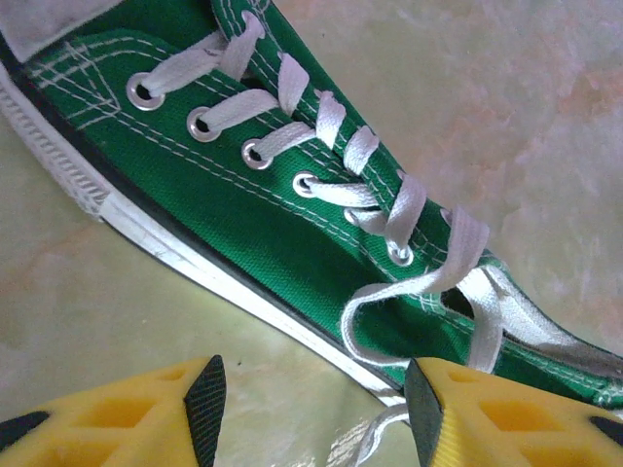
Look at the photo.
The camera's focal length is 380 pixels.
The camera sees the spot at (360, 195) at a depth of 0.106m.
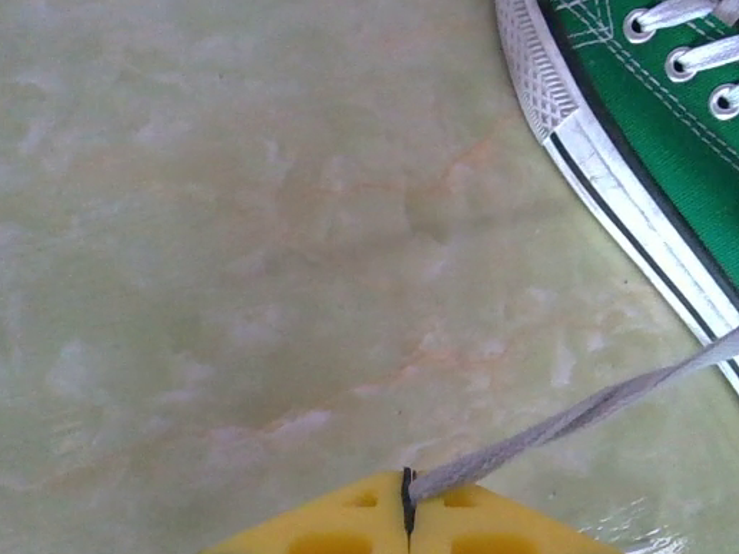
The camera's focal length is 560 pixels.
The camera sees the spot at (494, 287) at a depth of 0.177m.
